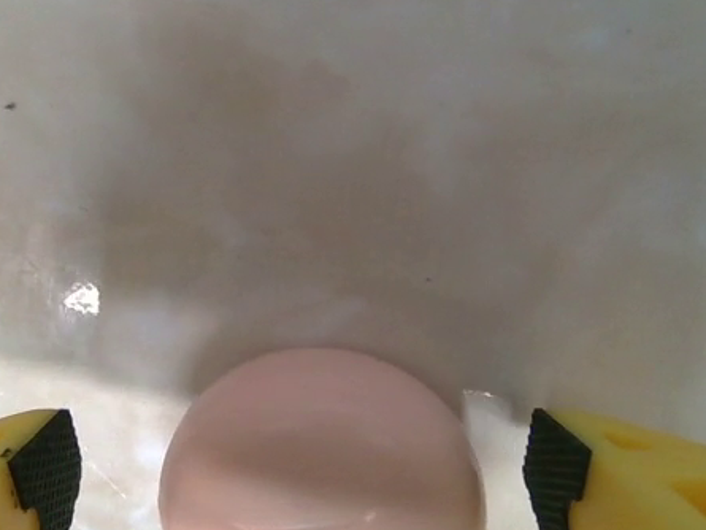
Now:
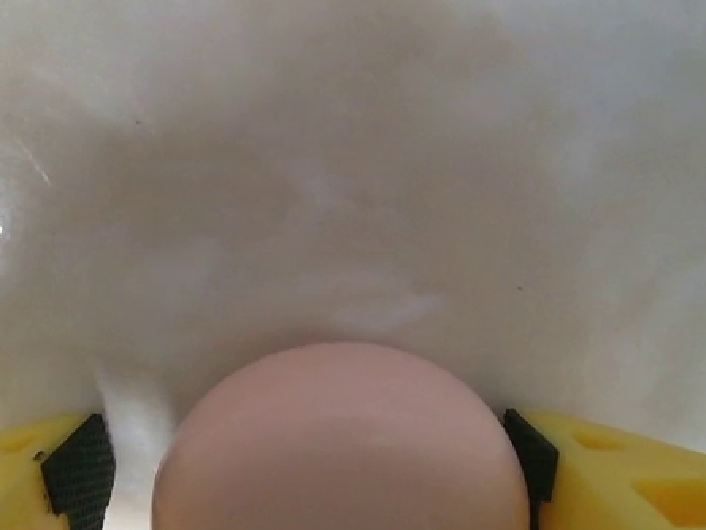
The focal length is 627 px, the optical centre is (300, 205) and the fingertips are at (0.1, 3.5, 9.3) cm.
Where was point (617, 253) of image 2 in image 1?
[508, 231]
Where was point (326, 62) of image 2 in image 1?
[201, 129]
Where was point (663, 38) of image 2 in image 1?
[477, 36]
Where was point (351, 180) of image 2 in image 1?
[252, 217]
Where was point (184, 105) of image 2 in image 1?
[110, 187]
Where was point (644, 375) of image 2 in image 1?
[581, 340]
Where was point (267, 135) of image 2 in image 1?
[176, 196]
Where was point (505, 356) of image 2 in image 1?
[438, 343]
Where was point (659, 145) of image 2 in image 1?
[509, 127]
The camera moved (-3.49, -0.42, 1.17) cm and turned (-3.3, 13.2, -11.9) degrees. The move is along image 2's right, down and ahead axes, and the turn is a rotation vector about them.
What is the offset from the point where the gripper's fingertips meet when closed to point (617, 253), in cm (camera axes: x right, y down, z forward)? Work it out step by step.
Same point in image 1: (508, 231)
Lens distortion: small
With the camera's turn undone = (508, 231) rotated by (3.3, -13.2, 11.9) degrees = (352, 220)
Disparity in x = 352 - 617 = -265 px
Pixels from centre = 352 - 300 = 52 px
Depth = (focal length × move right - pixels from centre × move ahead) / disparity = (627 × (-3.49) - 52 × 1.17) / (-265) = (-2188.23 - 60.84) / (-265) = -2249.07 / (-265) = 8.5 cm
Right of the camera = (x - centre x) × depth / focal length = (617 - 300) × 8.5 / 627 = 4.3 cm
Down from the camera = (y - centre y) × depth / focal length = (253 - 205) × 8.5 / 627 = 0.7 cm
Offset = (right, down, depth) - fingertips = (4.3, 0.7, 8.5) - (0.1, 3.5, 9.3) = (4.2, -2.8, -0.8) cm
If I closed now, would that point be between the fingertips? no
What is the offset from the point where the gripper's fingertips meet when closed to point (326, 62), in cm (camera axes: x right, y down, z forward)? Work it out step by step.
Same point in image 1: (201, 129)
Lens distortion: small
With the camera's turn undone = (201, 129) rotated by (3.3, -13.2, 11.9) degrees = (67, 50)
Disparity in x = 67 - 326 = -259 px
Pixels from centre = 67 - 300 = -233 px
Depth = (focal length × move right - pixels from centre × move ahead) / disparity = (627 × (-3.49) - (-233) × 1.17) / (-259) = (-2188.23 - (-272.61)) / (-259) = -1915.62 / (-259) = 7.4 cm
Right of the camera = (x - centre x) × depth / focal length = (326 - 300) × 7.4 / 627 = 0.3 cm
Down from the camera = (y - centre y) × depth / focal length = (62 - 205) × 7.4 / 627 = -1.7 cm
Offset = (right, down, depth) - fingertips = (0.3, -1.7, 7.4) - (0.1, 3.5, 9.3) = (0.2, -5.2, -1.9) cm
If I closed now, would that point be between the fingertips? no
